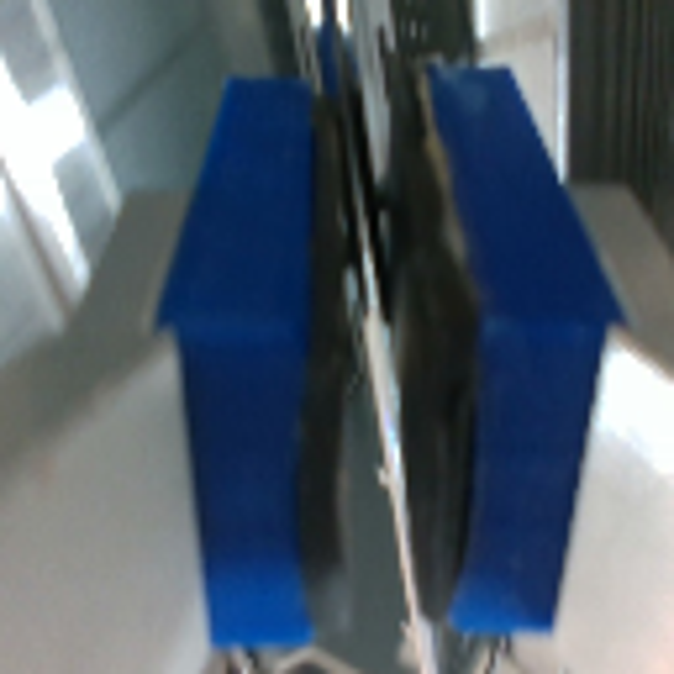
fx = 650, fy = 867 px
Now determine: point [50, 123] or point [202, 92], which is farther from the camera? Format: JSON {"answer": "point [202, 92]"}
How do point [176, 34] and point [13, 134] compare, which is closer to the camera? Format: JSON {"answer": "point [13, 134]"}
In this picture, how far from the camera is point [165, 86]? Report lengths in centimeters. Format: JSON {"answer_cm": 14.0}
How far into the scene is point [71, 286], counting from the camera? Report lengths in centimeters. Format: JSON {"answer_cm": 12.3}
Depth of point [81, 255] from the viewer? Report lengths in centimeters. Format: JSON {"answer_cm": 12.4}
